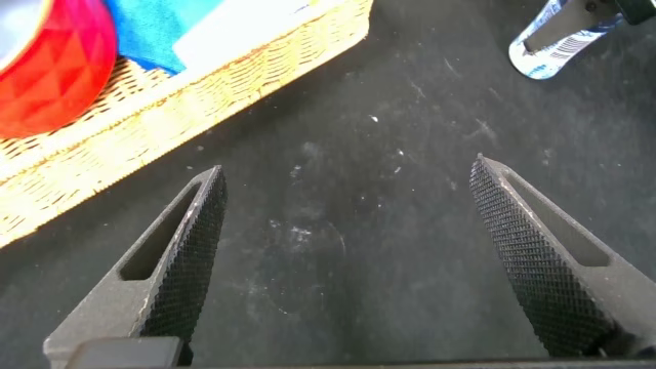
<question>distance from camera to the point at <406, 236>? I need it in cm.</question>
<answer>It's roughly 25.1 cm from the lens.</answer>
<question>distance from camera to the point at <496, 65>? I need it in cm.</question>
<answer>It's roughly 31.2 cm from the lens.</answer>
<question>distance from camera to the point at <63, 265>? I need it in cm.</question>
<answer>It's roughly 22.8 cm from the lens.</answer>
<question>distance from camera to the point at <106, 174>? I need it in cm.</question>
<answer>It's roughly 23.6 cm from the lens.</answer>
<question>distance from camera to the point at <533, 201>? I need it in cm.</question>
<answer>It's roughly 9.6 cm from the lens.</answer>
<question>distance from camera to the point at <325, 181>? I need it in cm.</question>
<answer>It's roughly 25.7 cm from the lens.</answer>
